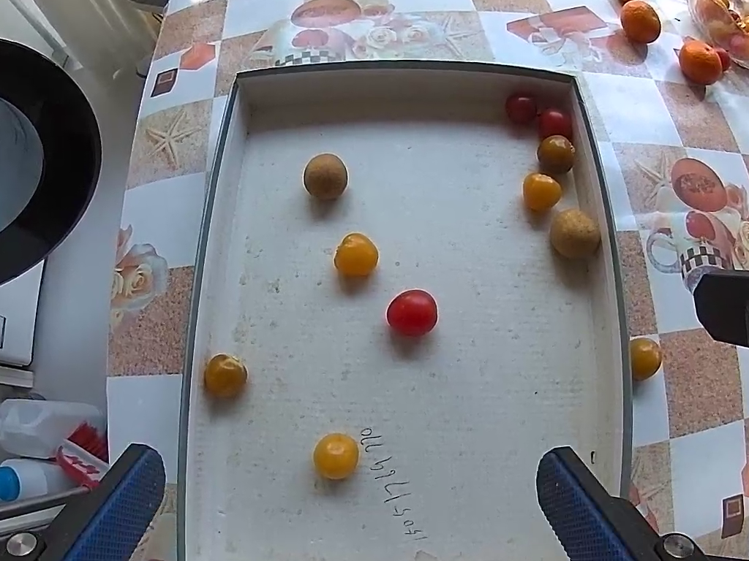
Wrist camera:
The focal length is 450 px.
What's the actual width across the red tomato at column 411, row 315, in inches?
0.9in
Grasp planning: width of the yellow tomato at column 334, row 457?
a) 1.6in b) 0.8in
b) 0.8in
Tell me how far it is between the red tomato at column 411, row 315 and the yellow tomato at column 334, row 457.
a) 1.9in b) 3.0in c) 1.2in
b) 3.0in
What depth would a depth sensor at the camera report for the yellow tomato at column 334, row 457?
a) 4.4in b) 2.5in c) 7.9in
c) 7.9in
